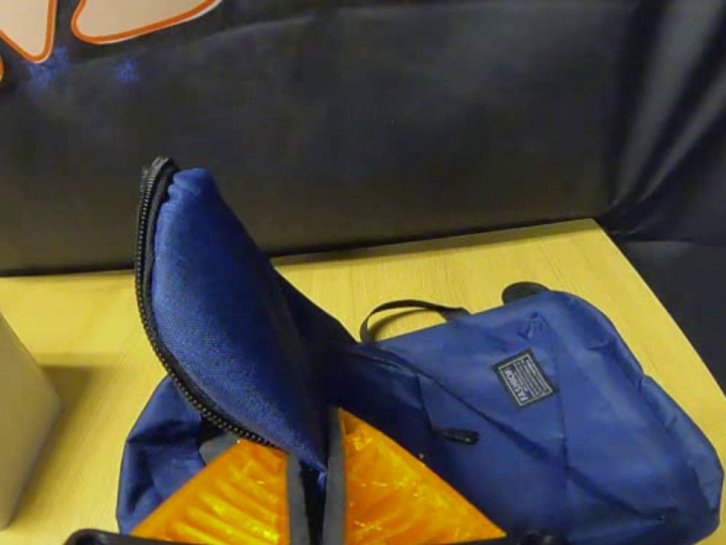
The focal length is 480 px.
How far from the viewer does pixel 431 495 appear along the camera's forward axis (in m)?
0.100

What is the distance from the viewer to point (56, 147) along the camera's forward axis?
411 mm

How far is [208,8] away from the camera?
1.067 feet

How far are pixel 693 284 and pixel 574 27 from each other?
15.54 inches

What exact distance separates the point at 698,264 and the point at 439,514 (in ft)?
1.962

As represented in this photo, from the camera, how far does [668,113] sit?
0.413m

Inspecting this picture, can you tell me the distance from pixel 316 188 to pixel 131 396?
30.9 centimetres

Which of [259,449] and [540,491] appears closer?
[259,449]

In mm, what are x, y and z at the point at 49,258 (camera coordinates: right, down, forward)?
(-432, -11, 545)

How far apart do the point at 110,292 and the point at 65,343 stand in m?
0.103

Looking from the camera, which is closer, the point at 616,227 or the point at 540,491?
the point at 540,491

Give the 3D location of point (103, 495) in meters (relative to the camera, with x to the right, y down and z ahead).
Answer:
(-0.212, 0.224, 0.313)

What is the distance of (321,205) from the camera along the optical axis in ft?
1.630

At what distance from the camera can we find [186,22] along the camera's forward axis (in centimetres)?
33.2

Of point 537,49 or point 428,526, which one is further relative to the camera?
point 537,49

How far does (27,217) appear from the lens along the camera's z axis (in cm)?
48.4

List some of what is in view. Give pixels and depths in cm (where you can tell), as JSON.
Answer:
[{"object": "blue schoolbag", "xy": [561, 432]}, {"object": "yellow wooden table", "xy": [78, 327], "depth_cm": 49.7}]

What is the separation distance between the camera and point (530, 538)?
0.246 feet
